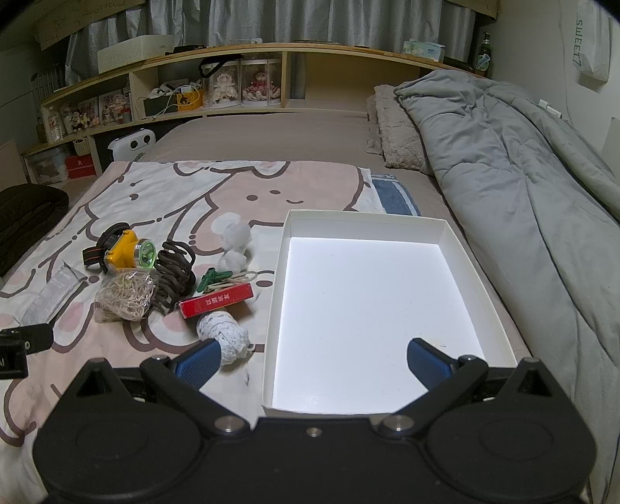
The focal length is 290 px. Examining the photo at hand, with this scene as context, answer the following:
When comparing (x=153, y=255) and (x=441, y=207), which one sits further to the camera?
(x=441, y=207)

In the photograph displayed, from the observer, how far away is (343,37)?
105.0 cm

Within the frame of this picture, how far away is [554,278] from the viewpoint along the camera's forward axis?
1.085ft

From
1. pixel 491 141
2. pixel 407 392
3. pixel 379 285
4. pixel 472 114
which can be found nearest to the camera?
pixel 407 392

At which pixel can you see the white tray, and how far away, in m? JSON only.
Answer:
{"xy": [281, 272], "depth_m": 0.381}

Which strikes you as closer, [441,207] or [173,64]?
[441,207]

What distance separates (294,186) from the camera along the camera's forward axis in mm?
605

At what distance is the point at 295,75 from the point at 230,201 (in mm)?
1004

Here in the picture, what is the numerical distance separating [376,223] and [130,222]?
0.465 metres

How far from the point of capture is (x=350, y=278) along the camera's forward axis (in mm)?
411

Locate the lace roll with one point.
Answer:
(223, 333)

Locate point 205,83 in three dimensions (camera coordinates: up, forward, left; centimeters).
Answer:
(81.8, 101.2, 49.0)

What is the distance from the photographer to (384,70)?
1.116 m

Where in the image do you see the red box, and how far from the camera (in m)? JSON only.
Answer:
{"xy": [217, 301], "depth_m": 0.321}

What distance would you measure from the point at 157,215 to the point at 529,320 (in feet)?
2.231

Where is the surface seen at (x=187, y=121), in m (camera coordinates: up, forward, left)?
(0.661, 1.078, 0.580)

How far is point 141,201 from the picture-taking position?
0.536m

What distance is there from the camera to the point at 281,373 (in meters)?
0.297

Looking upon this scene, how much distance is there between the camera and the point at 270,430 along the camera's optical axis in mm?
53

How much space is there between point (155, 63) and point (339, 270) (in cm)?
119.5
